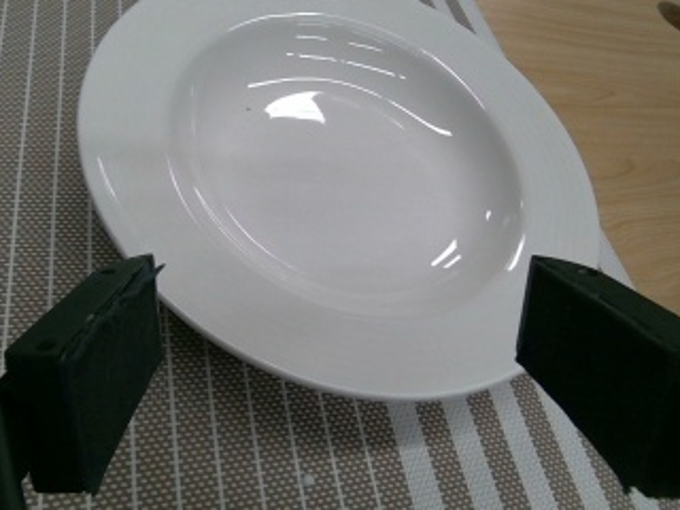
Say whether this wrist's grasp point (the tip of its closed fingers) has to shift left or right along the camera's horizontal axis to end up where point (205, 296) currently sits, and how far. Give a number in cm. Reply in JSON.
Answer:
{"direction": "left", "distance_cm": 3.9}

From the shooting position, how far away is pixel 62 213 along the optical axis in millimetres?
165

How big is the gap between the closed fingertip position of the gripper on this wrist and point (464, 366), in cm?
5.9

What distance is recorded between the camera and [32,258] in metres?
0.153

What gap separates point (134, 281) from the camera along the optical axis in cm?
8.0

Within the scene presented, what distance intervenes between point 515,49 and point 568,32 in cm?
6.7

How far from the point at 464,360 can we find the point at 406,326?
0.067ft

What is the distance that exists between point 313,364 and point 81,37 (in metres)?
0.192

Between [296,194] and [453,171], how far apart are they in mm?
79

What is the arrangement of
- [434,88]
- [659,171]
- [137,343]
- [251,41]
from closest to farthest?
[137,343], [251,41], [434,88], [659,171]

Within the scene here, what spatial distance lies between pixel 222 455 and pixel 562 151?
193 millimetres

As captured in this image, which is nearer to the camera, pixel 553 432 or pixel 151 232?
pixel 151 232

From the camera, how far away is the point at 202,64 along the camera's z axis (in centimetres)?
18.7

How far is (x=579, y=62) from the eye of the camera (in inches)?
13.40

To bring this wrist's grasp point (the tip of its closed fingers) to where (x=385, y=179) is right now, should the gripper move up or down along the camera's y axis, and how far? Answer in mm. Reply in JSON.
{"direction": "up", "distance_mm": 42}

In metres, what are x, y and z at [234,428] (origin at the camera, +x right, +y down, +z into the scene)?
(-0.035, 0.057, 0.150)

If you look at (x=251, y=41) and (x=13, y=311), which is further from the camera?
(x=251, y=41)

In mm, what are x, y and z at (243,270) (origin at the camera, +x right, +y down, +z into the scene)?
(-31, 5, 146)

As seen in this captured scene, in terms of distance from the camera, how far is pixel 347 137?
0.723 ft

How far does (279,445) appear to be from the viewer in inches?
5.99

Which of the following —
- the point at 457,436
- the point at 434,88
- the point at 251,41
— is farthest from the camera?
the point at 434,88

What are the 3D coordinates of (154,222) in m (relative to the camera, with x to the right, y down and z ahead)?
(-0.058, -0.010, 0.138)

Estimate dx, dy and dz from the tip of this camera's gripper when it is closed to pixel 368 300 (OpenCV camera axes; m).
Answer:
(0.011, 0.010, 0.061)

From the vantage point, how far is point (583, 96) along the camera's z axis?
320mm

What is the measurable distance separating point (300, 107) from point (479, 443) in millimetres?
162

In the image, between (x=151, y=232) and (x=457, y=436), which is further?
(x=457, y=436)

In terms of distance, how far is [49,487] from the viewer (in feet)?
0.203
